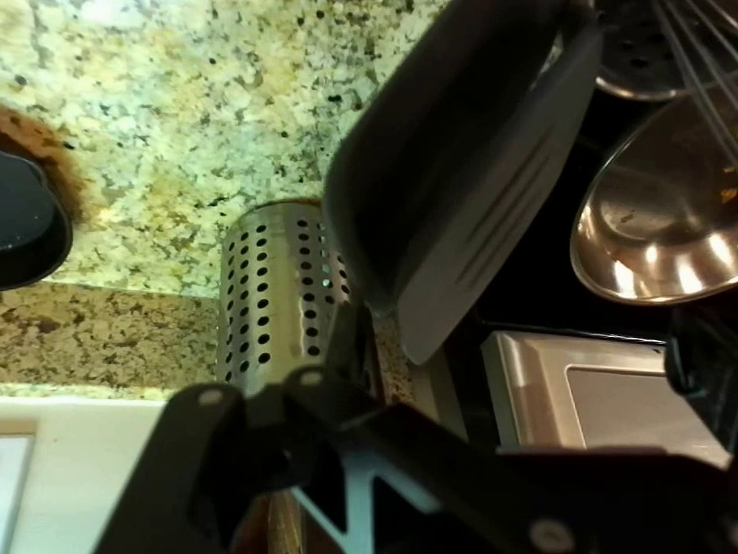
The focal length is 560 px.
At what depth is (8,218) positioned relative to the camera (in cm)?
43.9

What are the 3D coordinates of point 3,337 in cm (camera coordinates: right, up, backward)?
(-27.9, -4.6, -45.7)

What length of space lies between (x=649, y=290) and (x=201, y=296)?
0.419 m

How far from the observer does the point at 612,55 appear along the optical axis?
0.218 m

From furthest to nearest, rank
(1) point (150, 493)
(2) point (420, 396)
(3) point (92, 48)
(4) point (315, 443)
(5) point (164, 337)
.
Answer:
(2) point (420, 396), (5) point (164, 337), (3) point (92, 48), (4) point (315, 443), (1) point (150, 493)

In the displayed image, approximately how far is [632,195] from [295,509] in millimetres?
374

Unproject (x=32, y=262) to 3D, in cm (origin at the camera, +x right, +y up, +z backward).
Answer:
(-25.6, 1.1, -45.3)

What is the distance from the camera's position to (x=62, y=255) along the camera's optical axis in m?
0.436

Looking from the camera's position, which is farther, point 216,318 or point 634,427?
point 216,318

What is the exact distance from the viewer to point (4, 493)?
0.403 metres

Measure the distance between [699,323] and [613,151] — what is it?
0.886 ft

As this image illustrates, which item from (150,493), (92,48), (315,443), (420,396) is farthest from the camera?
(420,396)

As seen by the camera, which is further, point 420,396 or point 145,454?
point 420,396

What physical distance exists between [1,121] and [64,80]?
0.056 meters

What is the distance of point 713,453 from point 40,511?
51.0cm

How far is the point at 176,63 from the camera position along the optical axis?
372 millimetres

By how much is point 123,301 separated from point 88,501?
0.168 m

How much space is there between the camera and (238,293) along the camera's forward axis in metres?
0.417

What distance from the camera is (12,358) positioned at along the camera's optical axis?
1.472 ft

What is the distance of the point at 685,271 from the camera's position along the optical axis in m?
0.507

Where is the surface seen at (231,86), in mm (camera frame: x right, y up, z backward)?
(-92, 128, -389)

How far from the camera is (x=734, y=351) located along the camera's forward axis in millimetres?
124

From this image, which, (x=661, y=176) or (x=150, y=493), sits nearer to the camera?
(x=150, y=493)
